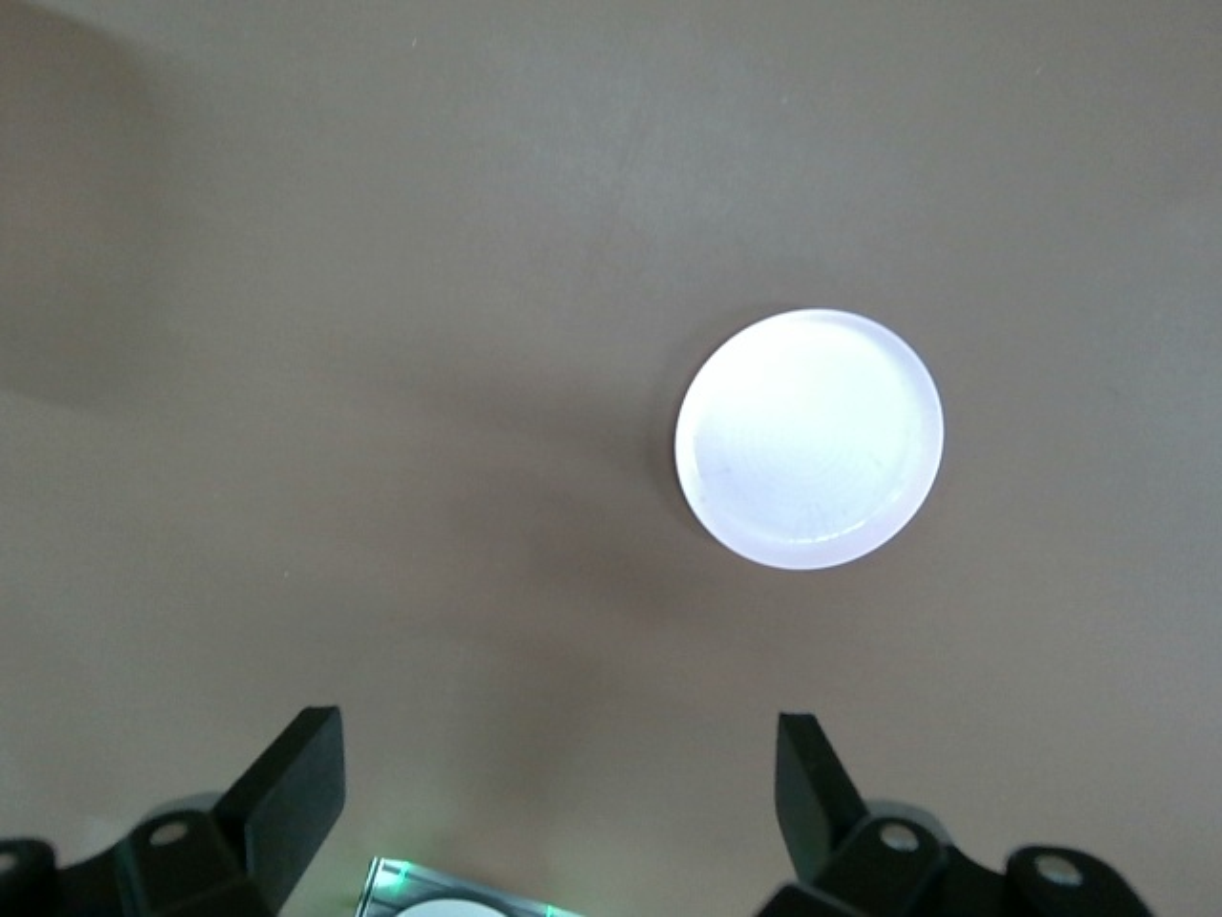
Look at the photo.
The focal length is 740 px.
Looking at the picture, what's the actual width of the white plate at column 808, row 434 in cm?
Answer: 18.5 cm
